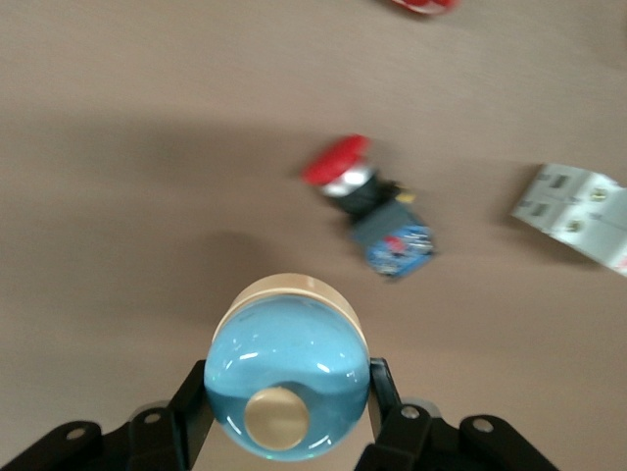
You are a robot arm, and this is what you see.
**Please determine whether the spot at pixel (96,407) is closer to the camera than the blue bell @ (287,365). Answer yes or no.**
No

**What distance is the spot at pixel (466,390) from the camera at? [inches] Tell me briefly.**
In camera coordinates, the spot at pixel (466,390) has a depth of 10.7 in.

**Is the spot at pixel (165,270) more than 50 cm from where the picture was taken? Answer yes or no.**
No

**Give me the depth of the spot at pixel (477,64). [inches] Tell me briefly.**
The spot at pixel (477,64) has a depth from the camera of 7.9 in.

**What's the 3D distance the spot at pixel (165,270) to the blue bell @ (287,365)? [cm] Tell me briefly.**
distance from the spot at pixel (165,270) to the blue bell @ (287,365) is roughly 15.0 cm

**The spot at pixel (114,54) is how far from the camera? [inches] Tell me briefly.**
The spot at pixel (114,54) lies at roughly 7.8 in from the camera.

